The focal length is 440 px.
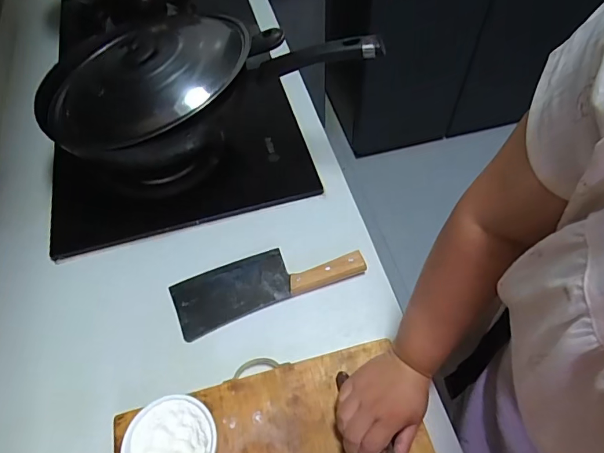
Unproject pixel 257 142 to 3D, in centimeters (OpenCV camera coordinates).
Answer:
(-7.8, -14.8, 76.8)

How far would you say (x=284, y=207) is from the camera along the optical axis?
0.709 meters

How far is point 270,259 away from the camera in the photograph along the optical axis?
652 millimetres

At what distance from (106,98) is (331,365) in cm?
45.2

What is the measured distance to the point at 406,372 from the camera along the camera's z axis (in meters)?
0.488

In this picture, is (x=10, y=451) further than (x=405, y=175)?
No

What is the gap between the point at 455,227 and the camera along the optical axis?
16.55 inches

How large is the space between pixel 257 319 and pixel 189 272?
5.12 inches

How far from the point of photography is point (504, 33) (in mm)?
1413

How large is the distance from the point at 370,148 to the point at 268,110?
1.045 m

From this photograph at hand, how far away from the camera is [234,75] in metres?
0.581

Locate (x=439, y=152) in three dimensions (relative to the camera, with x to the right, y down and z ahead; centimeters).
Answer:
(58.2, -31.3, 184.2)

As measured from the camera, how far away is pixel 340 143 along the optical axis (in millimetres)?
1673

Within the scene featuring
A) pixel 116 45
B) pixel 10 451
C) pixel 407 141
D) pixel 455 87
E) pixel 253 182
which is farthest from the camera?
pixel 407 141

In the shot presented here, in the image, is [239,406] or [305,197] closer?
[239,406]

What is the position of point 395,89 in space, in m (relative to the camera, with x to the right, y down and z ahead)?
(0.291, -0.428, 1.361)

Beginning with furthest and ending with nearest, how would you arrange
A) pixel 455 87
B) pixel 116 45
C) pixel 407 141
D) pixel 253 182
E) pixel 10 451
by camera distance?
1. pixel 407 141
2. pixel 455 87
3. pixel 253 182
4. pixel 116 45
5. pixel 10 451

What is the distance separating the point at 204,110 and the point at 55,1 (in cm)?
81.4

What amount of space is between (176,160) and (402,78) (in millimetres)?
922

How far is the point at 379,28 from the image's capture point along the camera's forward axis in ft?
3.437

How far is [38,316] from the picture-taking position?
609 millimetres

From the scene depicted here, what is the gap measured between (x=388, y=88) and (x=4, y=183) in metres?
1.029

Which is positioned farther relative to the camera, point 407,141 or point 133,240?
point 407,141
